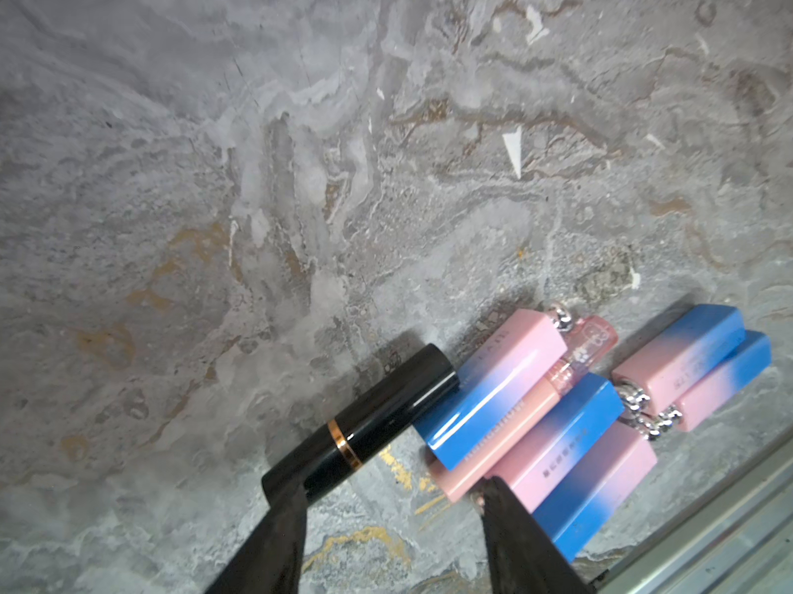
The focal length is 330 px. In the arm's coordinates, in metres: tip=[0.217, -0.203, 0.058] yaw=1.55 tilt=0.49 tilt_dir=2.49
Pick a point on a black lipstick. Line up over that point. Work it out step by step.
Black lipstick: pixel (370, 426)
Spot straight below the gripper: (376, 453)
Offset right in the image ≈ -0.002 m
Offset up in the image ≈ 0.010 m
Image right, in the arm's axes = (cos(yaw), sin(yaw)) = (cos(1.55), sin(1.55)) = (0.021, 1.000)
Image up, in the arm's axes = (-sin(yaw), cos(yaw)) = (-1.000, 0.021)
Move = offset right · image right + offset up · image up = -0.002 · (0.021, 1.000) + 0.010 · (-1.000, 0.021) = (-0.010, -0.002) m
Target = tip + move = (0.217, -0.203) + (-0.010, -0.002) = (0.207, -0.205) m
Distance to move = √((-0.010)² + (-0.002)²) = 0.010 m
Lined up already (within 0.02 m)? 0.010 < 0.02, so yes
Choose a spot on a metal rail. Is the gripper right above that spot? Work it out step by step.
Metal rail: pixel (731, 504)
Spot straight below the gripper: (376, 453)
Offset right in the image ≈ 0.247 m
Offset up in the image ≈ -0.082 m
Image right, in the arm's axes = (cos(yaw), sin(yaw)) = (cos(1.55), sin(1.55)) = (0.021, 1.000)
Image up, in the arm's axes = (-sin(yaw), cos(yaw)) = (-1.000, 0.021)
Move = offset right · image right + offset up · image up = 0.247 · (0.021, 1.000) + (-0.082) · (-1.000, 0.021) = (0.087, 0.245) m
Target = tip + move = (0.217, -0.203) + (0.087, 0.245) = (0.304, 0.042) m
Distance to move = √(0.087² + 0.245²) = 0.260 m
Lined up (within 0.02 m)? 0.260 ≥ 0.02, so no
